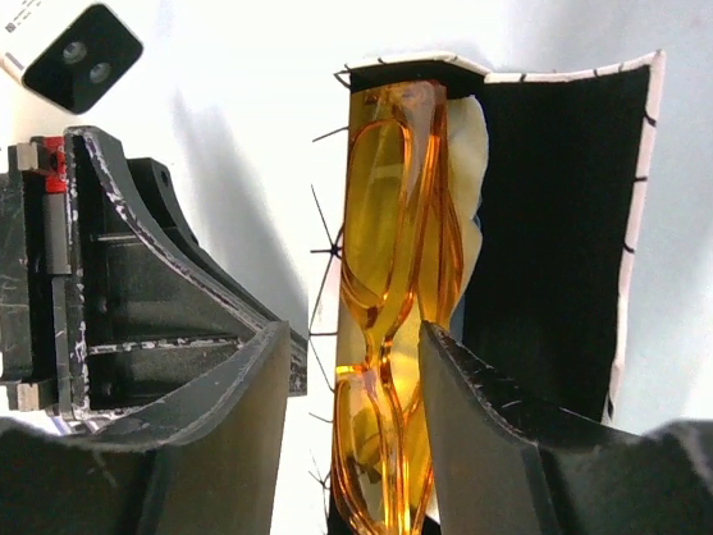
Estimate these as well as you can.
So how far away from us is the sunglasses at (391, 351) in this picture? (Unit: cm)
Roughly 15.1 cm

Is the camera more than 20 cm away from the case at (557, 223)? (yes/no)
No

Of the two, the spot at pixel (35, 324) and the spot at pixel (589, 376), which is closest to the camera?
The spot at pixel (589, 376)

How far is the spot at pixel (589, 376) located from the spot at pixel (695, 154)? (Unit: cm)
Roughly 5.6 cm

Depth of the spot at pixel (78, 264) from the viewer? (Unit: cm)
Roughly 16.7 cm

